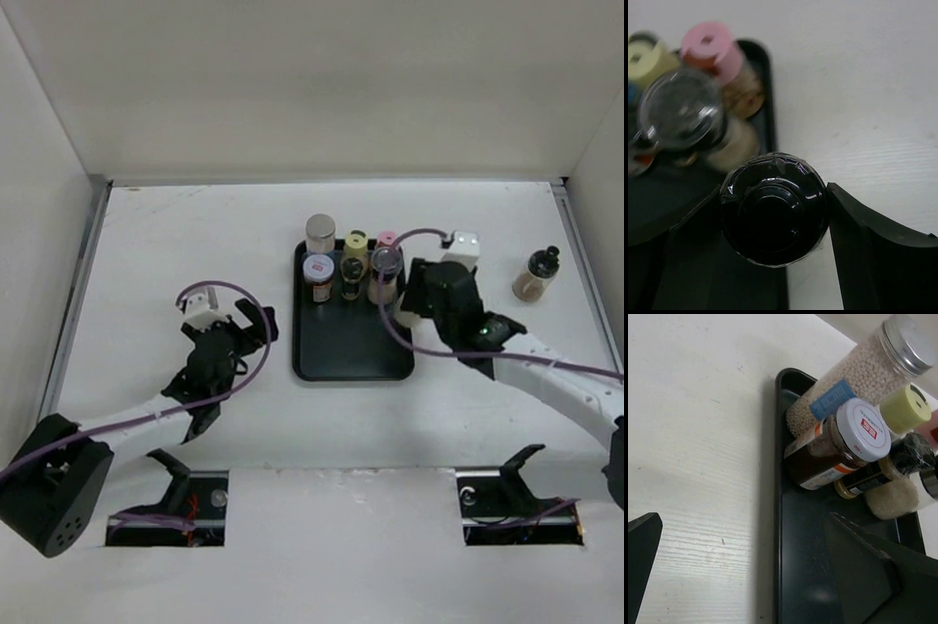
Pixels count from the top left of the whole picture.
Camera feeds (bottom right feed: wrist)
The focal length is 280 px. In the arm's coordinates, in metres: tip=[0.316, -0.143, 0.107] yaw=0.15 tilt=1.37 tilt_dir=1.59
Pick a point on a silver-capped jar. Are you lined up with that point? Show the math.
Silver-capped jar: pixel (862, 371)
Where the gripper would land if lowered vertically: (680, 553)
Gap right in the picture ≈ 0.112 m
Gap up in the picture ≈ 0.154 m
Picture right, in the arm's axes = (cos(yaw), sin(yaw)) = (cos(0.15), sin(0.15)) = (0.989, 0.149)
Picture up, in the arm's axes = (-sin(yaw), cos(yaw)) = (-0.149, 0.989)
Move = gap right × picture right + gap up × picture up = 0.112 × (0.989, 0.149) + 0.154 × (-0.149, 0.989) = (0.088, 0.169) m
New position = tip + move = (0.316, -0.143) + (0.088, 0.169) = (0.404, 0.026) m
Distance to move = √(0.088² + 0.169²) = 0.191 m
Lined up (within 0.02 m)? 0.191 ≥ 0.02, so no
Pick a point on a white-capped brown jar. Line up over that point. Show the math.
White-capped brown jar: pixel (833, 445)
Where the gripper would land if lowered vertically: (680, 553)
Gap right in the picture ≈ 0.106 m
Gap up in the picture ≈ 0.094 m
Picture right, in the arm's axes = (cos(yaw), sin(yaw)) = (cos(0.15), sin(0.15)) = (0.989, 0.149)
Picture up, in the arm's axes = (-sin(yaw), cos(yaw)) = (-0.149, 0.989)
Move = gap right × picture right + gap up × picture up = 0.106 × (0.989, 0.149) + 0.094 × (-0.149, 0.989) = (0.091, 0.109) m
New position = tip + move = (0.316, -0.143) + (0.091, 0.109) = (0.407, -0.034) m
Distance to move = √(0.091² + 0.109²) = 0.142 m
Already lined up (within 0.02 m)? 0.142 ≥ 0.02, so no
